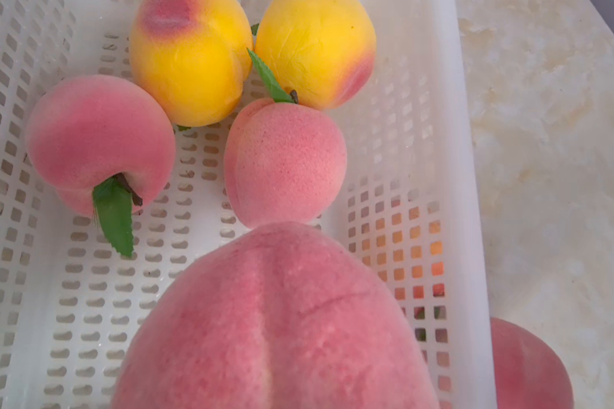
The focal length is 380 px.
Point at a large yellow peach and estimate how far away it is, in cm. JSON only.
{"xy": [192, 28], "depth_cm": 21.1}
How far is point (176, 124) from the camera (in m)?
0.252
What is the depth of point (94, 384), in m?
0.223
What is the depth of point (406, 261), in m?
0.223
